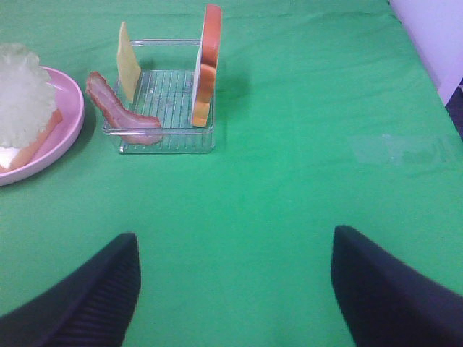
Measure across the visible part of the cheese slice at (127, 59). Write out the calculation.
Actual span ~ 9.7 cm
Edge pixels: (121, 23), (133, 94)
Apparent span = sqrt((133 - 121)**2 + (94 - 23)**2) = 72 px
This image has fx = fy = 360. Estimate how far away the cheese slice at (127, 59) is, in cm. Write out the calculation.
Distance from the camera = focal length * actual span / apparent span = 360 * 9.7 / 72 = 48.5 cm
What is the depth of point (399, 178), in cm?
44.0
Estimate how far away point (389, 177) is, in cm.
44.1
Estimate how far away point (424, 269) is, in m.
0.37
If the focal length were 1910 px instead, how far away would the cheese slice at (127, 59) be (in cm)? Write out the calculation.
Distance from the camera = focal length * actual span / apparent span = 1910 * 9.7 / 72 = 257.3 cm
